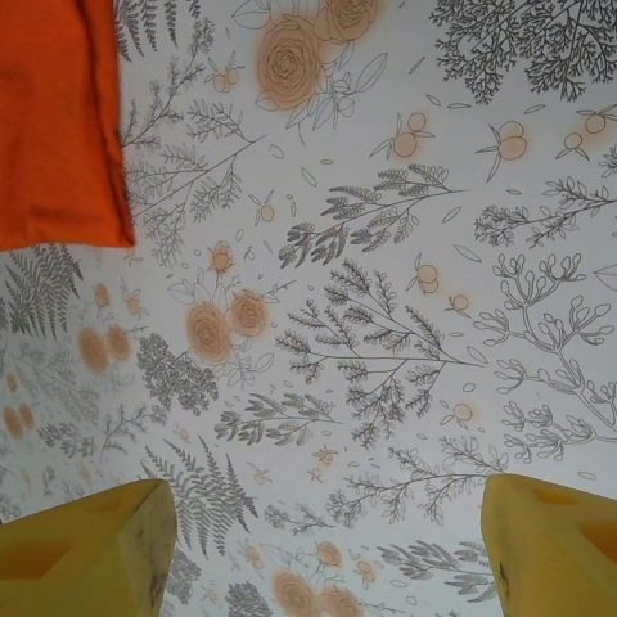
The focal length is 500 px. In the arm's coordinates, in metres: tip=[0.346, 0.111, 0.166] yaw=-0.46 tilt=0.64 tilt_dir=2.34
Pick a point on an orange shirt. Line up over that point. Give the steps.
Orange shirt: at (10, 116)
Spot straight below the gripper: (527, 319)
Gap right in the picture ≈ -0.379 m
Gap up in the picture ≈ 0.114 m
Picture right, in the arm's axes = (cos(yaw), sin(yaw)) = (cos(-0.46), sin(-0.46)) = (0.896, -0.444)
Picture up, in the arm's axes = (-sin(yaw), cos(yaw)) = (0.444, 0.896)
Move = gap right · picture right + gap up · picture up = -0.379 · (0.896, -0.444) + 0.114 · (0.444, 0.896) = (-0.289, 0.270) m
New position = tip + move = (0.346, 0.111) + (-0.289, 0.270) = (0.057, 0.381) m
Distance to move = √((-0.289)² + 0.270²) = 0.396 m
Already lined up (within 0.02 m)? 0.396 ≥ 0.02, so no
